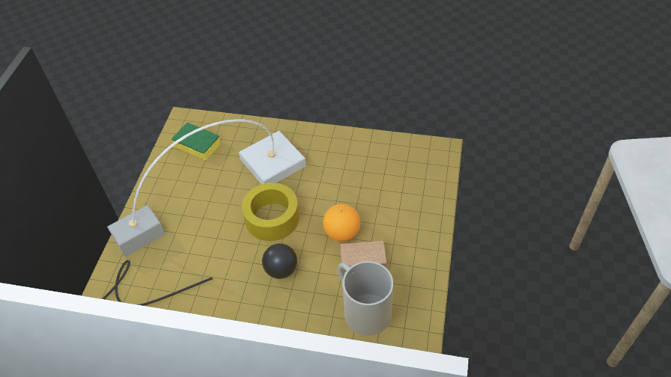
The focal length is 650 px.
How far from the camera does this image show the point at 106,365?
0.878 m

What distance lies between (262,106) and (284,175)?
1.132 meters

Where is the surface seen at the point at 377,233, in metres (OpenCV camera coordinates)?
(0.084, 0.090, 1.302)

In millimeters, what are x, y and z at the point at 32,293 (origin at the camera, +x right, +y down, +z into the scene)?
(-356, 124, 770)

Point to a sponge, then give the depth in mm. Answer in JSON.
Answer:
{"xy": [197, 141], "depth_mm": 1438}

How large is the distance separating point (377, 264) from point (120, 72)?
1868 mm

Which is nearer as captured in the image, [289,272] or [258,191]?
[289,272]

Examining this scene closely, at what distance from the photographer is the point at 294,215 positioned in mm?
1288

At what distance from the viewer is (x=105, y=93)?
8.376ft

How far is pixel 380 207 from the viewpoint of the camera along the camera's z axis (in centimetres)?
134.2

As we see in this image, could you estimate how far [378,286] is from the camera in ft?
3.876

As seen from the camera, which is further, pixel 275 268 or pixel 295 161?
pixel 295 161

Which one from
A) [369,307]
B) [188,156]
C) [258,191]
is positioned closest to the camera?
[369,307]

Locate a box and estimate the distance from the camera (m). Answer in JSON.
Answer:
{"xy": [363, 253], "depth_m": 1.249}

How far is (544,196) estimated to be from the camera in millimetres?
2160

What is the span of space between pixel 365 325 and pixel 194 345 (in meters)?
0.435

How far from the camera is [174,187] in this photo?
4.582 feet

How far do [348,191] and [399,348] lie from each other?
0.684 m

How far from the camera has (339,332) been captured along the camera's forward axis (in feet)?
3.846
